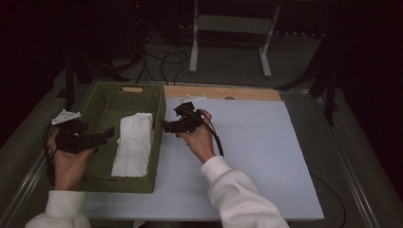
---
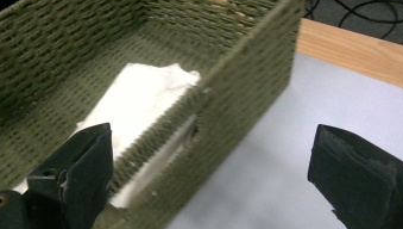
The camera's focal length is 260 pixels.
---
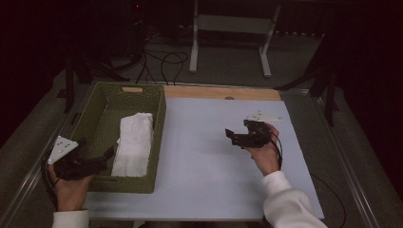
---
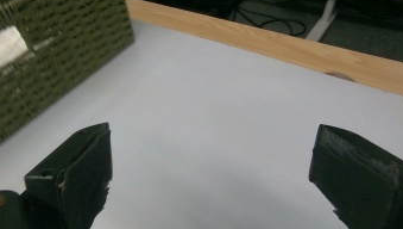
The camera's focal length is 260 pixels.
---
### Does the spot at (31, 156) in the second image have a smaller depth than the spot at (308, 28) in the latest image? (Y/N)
Y

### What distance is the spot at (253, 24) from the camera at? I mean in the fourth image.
163.6 cm

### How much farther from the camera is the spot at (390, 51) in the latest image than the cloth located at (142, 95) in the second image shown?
111.7 cm

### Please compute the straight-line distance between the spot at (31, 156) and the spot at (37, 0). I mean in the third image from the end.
18.2 cm

